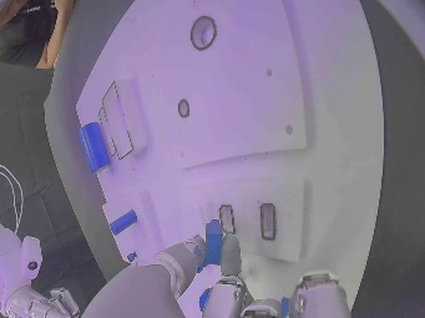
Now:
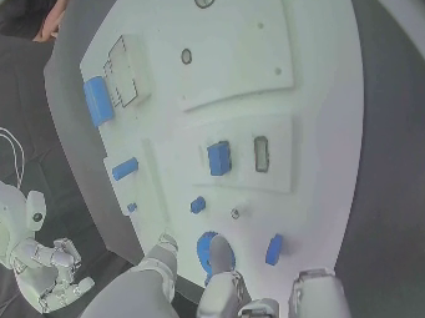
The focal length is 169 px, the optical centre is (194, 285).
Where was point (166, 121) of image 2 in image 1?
[164, 177]
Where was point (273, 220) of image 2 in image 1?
[279, 284]
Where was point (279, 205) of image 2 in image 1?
[286, 271]
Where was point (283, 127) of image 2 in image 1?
[293, 194]
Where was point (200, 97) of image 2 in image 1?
[200, 156]
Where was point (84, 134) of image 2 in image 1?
[83, 176]
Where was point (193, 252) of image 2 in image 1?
[196, 306]
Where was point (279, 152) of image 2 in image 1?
[288, 221]
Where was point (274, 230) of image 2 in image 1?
[281, 295]
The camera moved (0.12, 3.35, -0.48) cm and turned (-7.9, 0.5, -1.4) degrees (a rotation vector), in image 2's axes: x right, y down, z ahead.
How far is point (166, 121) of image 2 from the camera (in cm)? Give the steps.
Match in image 1: (164, 177)
Lens distortion: too large to triangulate
Estimated depth ~ 16.1 cm
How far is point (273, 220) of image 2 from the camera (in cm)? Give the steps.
Match in image 1: (279, 284)
Lens distortion: too large to triangulate
Estimated depth ~ 15.5 cm
